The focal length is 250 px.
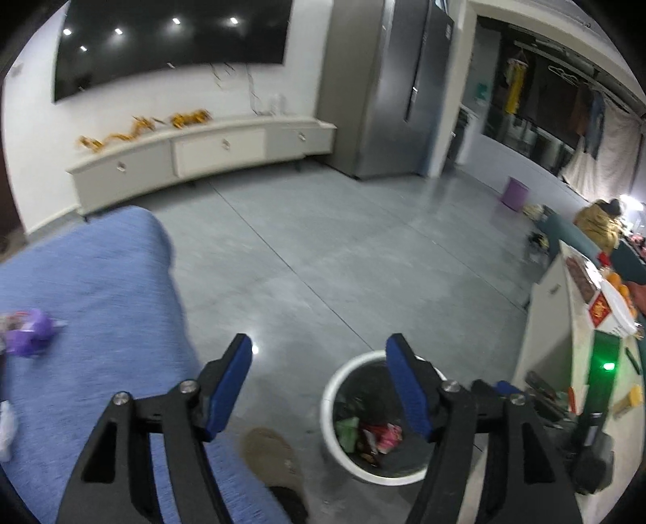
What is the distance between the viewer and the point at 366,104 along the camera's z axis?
140.2 centimetres

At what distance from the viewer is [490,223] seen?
1.731 m

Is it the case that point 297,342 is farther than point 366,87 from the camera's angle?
No

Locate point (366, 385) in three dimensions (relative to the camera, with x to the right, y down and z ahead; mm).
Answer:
(99, 241, 475)

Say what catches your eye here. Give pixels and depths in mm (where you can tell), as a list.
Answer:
- purple wrapper (30, 333)
- floor (323, 250): 1073 mm
- blue blanket (89, 282)

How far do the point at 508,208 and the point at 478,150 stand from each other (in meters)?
1.042

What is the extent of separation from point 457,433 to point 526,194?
11.111ft

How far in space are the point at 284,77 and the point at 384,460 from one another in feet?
7.102

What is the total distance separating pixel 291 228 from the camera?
1.175 m

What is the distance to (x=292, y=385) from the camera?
2.006 ft

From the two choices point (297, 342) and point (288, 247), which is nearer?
point (297, 342)

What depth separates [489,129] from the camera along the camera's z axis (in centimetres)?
245.7

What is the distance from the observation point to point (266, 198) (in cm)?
138.3

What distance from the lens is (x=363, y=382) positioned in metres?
0.461

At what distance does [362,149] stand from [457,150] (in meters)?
1.910

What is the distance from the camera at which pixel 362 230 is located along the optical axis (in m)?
1.250

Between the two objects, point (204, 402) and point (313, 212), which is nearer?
point (204, 402)

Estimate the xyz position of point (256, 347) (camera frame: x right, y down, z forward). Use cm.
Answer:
(-18.1, 22.1, 68.3)
